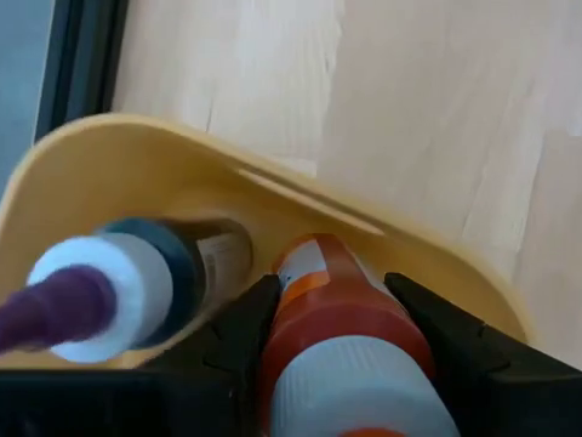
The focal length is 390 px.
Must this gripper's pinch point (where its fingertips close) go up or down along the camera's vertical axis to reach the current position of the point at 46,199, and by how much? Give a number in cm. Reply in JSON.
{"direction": "up", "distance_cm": 2.5}

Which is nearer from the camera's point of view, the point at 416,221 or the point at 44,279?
the point at 44,279

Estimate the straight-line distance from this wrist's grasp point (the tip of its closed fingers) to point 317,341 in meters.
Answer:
0.042

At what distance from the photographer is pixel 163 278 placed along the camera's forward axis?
9.2 centimetres

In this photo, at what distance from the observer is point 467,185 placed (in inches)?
6.70

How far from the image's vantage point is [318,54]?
17.4cm

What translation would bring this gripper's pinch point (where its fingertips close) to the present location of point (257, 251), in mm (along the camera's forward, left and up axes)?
(61, 27, 6)

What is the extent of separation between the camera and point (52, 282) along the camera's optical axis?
73 millimetres

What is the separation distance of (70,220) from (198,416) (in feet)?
0.329

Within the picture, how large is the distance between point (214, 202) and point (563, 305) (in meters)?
0.158

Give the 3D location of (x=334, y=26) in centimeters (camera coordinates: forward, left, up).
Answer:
(17.4, -1.9, 8.5)

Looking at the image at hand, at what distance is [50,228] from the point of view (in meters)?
0.115

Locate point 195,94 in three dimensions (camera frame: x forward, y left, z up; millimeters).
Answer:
(179, 43, 56)

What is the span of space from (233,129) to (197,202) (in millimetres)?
39

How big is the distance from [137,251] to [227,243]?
0.052 m

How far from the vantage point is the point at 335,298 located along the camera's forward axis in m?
0.072

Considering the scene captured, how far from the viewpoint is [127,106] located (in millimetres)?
182

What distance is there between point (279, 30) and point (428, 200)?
101mm

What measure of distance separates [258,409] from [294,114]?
0.133 metres

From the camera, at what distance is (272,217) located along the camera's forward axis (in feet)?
0.552

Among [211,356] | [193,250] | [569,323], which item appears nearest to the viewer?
[211,356]

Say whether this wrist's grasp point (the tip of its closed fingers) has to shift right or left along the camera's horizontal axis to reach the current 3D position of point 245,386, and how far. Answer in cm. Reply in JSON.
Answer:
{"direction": "left", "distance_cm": 2.0}

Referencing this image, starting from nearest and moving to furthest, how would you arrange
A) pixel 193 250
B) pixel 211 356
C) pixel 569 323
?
pixel 211 356 < pixel 193 250 < pixel 569 323

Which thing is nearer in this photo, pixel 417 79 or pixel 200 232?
pixel 200 232

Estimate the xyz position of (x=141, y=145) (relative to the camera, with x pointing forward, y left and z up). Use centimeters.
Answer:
(11.6, 4.4, 2.2)

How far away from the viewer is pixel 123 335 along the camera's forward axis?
83 millimetres

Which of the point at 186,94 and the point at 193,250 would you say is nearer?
the point at 193,250
